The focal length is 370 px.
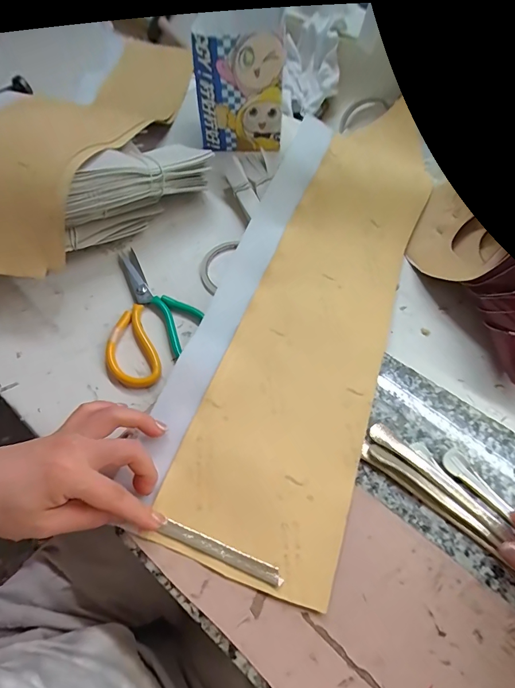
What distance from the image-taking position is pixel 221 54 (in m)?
0.485

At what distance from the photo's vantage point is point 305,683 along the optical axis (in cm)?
24.7

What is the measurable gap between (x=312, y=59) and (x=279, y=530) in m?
0.809

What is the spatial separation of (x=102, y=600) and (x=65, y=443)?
0.198m

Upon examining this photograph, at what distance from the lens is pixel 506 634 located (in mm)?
259

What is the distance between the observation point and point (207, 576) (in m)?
0.278

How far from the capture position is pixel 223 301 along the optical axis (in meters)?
0.397

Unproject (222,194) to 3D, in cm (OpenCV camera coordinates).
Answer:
(-5.3, -22.3, 55.9)

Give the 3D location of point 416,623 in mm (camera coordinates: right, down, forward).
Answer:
(112, 197, 262)

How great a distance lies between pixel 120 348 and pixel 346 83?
63.4 cm

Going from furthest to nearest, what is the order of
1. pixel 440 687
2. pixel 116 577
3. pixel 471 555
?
pixel 116 577 > pixel 471 555 > pixel 440 687

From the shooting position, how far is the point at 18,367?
1.318 feet

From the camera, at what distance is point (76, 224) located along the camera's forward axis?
0.447 m

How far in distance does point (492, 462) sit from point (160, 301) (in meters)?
0.367

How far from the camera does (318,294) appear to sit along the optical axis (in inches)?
16.52

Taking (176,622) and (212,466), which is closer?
(212,466)

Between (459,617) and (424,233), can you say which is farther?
(424,233)

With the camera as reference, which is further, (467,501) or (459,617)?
(467,501)

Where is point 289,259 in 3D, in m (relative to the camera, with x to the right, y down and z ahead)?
(0.037, -0.097, 0.428)

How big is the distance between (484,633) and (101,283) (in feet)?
1.591

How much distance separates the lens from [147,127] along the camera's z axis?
1.863 feet

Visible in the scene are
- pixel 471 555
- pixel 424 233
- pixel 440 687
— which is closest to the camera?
pixel 440 687

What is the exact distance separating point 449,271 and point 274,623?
1.352ft
